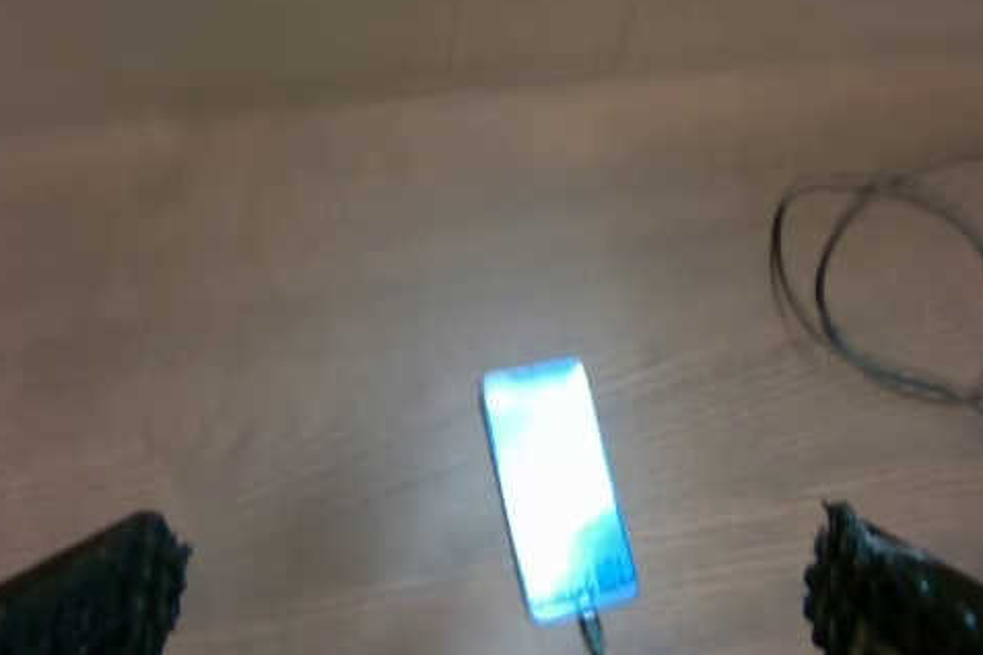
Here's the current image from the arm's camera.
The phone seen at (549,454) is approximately 7.4 cm in width.
